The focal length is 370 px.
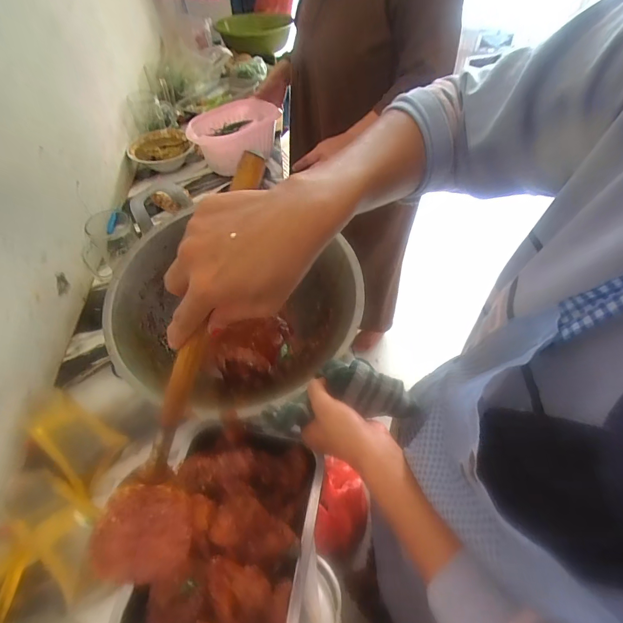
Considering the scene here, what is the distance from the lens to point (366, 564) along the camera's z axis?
3.439 feet

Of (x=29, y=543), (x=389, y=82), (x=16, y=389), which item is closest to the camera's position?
(x=29, y=543)

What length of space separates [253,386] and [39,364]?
0.325 metres

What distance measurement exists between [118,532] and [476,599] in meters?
0.282

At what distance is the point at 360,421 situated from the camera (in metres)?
0.360

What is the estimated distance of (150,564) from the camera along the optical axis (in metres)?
0.305

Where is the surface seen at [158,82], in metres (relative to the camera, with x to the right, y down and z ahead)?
(-0.437, -0.653, 1.049)

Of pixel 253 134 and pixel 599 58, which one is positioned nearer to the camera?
pixel 599 58

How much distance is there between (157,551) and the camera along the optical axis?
311 mm

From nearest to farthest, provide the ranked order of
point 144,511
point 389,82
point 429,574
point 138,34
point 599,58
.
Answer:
point 599,58 < point 429,574 < point 144,511 < point 389,82 < point 138,34

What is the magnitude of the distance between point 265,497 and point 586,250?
1.304ft

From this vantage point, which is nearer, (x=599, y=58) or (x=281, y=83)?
(x=599, y=58)

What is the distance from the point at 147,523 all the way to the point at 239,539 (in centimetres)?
9.9

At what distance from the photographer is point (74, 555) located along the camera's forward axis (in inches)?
16.40

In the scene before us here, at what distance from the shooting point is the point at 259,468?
1.386 feet

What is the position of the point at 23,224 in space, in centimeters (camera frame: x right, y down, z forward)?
(-45.1, -13.6, 57.8)

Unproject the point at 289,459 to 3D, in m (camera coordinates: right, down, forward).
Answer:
(-0.027, 0.182, 0.451)

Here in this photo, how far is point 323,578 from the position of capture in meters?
0.858

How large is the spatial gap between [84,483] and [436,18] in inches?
28.47

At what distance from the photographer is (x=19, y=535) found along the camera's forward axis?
0.430 m

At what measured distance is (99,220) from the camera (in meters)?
0.635

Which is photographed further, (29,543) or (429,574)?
(29,543)

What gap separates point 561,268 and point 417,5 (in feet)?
1.191
